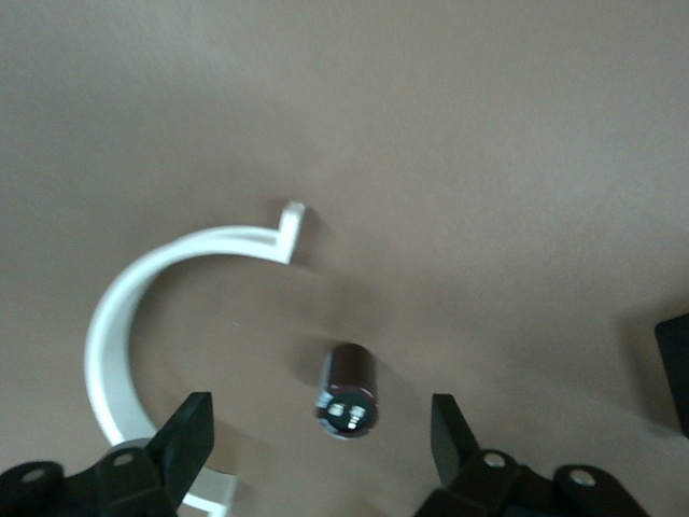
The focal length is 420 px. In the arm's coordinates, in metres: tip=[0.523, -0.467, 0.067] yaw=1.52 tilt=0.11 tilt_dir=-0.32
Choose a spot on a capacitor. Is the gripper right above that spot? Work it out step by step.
Capacitor: at (348, 397)
Going straight down, the gripper lands at: (325, 395)
Error right in the image ≈ 0.010 m
Error up in the image ≈ 0.000 m
Image right, in the arm's axes = (cos(yaw), sin(yaw)) = (cos(1.52), sin(1.52)) = (0.051, 0.999)
Image up, in the arm's axes = (-sin(yaw), cos(yaw)) = (-0.999, 0.051)
Move = error right × image right + error up × image up = 0.010 × (0.051, 0.999) + 0.000 × (-0.999, 0.051) = (0.001, 0.010) m
New position = tip + move = (0.523, -0.467) + (0.001, 0.010) = (0.524, -0.457) m
Distance to move = √(0.001² + 0.010²) = 0.010 m
Lined up (within 0.02 m)? 0.010 < 0.02, so yes
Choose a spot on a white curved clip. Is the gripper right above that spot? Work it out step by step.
White curved clip: at (123, 419)
Going straight down, the gripper lands at: (325, 395)
Error right in the image ≈ -0.115 m
Error up in the image ≈ -0.032 m
Image right, in the arm's axes = (cos(yaw), sin(yaw)) = (cos(1.52), sin(1.52)) = (0.051, 0.999)
Image up, in the arm's axes = (-sin(yaw), cos(yaw)) = (-0.999, 0.051)
Move = error right × image right + error up × image up = -0.115 × (0.051, 0.999) + (-0.032) × (-0.999, 0.051) = (0.026, -0.117) m
New position = tip + move = (0.523, -0.467) + (0.026, -0.117) = (0.549, -0.584) m
Distance to move = √(0.026² + (-0.117)²) = 0.120 m
Lined up (within 0.02 m)? 0.120 ≥ 0.02, so no
